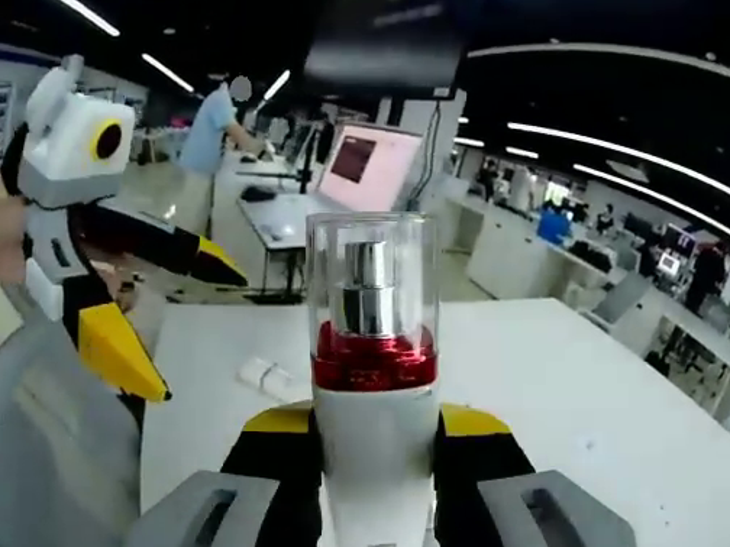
**Question:** If I'm looking through this camera, how far away is the surface at (594, 391)? (in m) Round it. Number only.
**Answer:** 0.48

**Question:** Work out how far the surface at (342, 369) is from the camera's viewpoint. (in m) Round it. Number only.
**Answer:** 0.08

**Question:** what's the real distance the surface at (527, 251) to the surface at (177, 484)
(in m) Round it. Number only.
**Answer:** 2.75

**Question:** Identify the one closer to the camera: the surface at (251, 261) or the surface at (638, 236).
**Answer:** surface at (251, 261)

**Question:** Please identify which of the surface at (527, 251) and the surface at (177, 484) is nearest the camera.
**Answer:** surface at (177, 484)

**Question:** The surface at (151, 433) closer than 0.1 metres to the lens? Answer yes or no.
**Answer:** no

